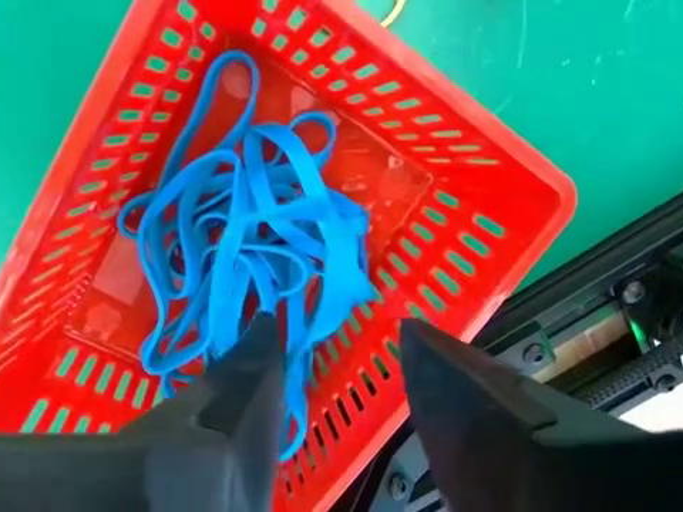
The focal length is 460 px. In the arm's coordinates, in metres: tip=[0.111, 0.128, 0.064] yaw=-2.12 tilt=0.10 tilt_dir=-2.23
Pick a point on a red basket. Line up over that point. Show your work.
Red basket: at (467, 199)
Going straight down, the gripper lands at: (325, 258)
Gap right in the image ≈ 0.045 m
Gap up in the image ≈ 0.020 m
Image right, in the arm's axes = (cos(yaw), sin(yaw)) = (cos(-2.12), sin(-2.12)) = (-0.522, -0.853)
Image up, in the arm's axes = (-sin(yaw), cos(yaw)) = (0.853, -0.522)
Move = gap right × image right + gap up × image up = 0.045 × (-0.522, -0.853) + 0.020 × (0.853, -0.522) = (-0.006, -0.049) m
Target = tip + move = (0.111, 0.128) + (-0.006, -0.049) = (0.105, 0.079) m
Distance to move = √((-0.006)² + (-0.049)²) = 0.049 m
Already lined up (within 0.02 m)? 0.049 ≥ 0.02, so no
